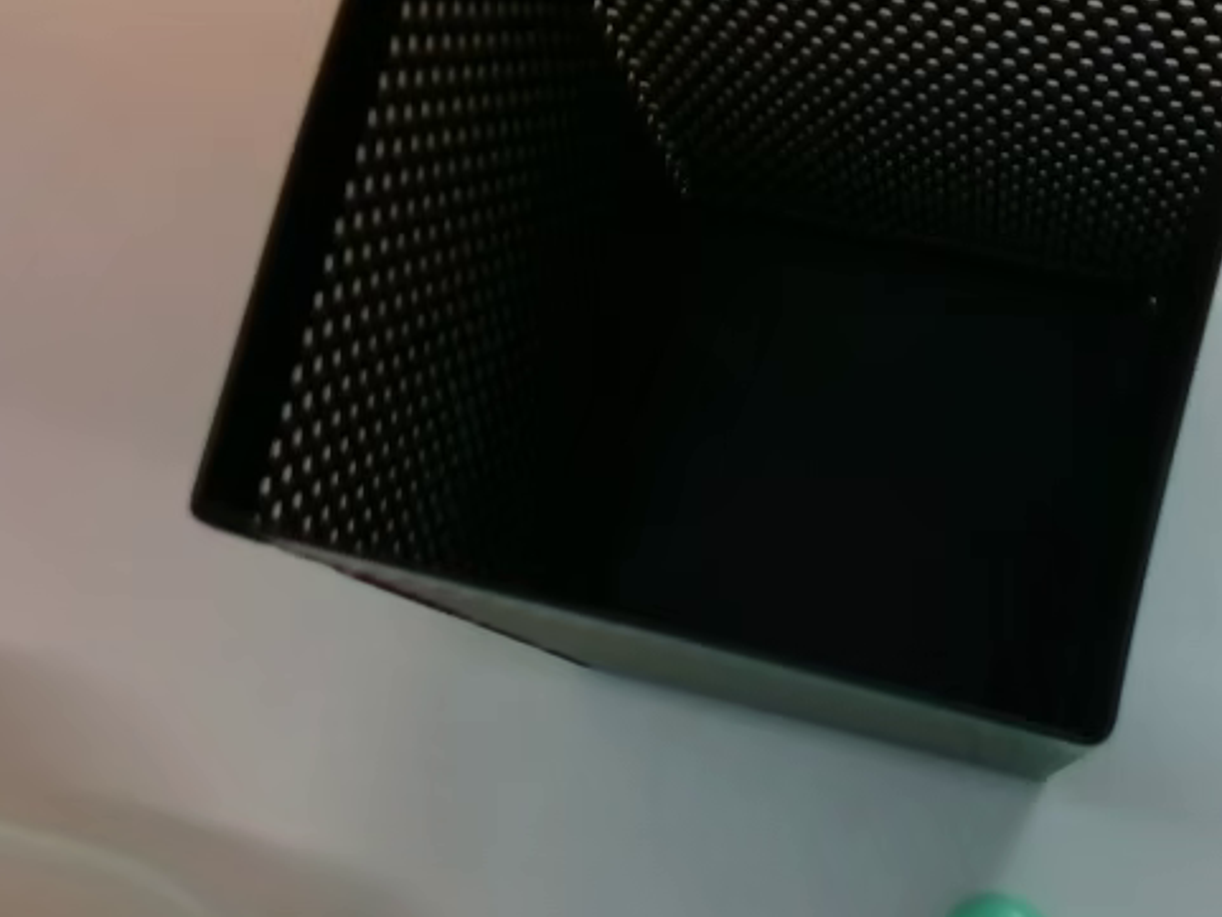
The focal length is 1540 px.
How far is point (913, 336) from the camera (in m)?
0.229
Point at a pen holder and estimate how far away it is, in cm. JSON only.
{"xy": [735, 372], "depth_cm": 23.2}
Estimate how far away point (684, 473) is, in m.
0.231
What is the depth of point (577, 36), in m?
0.178
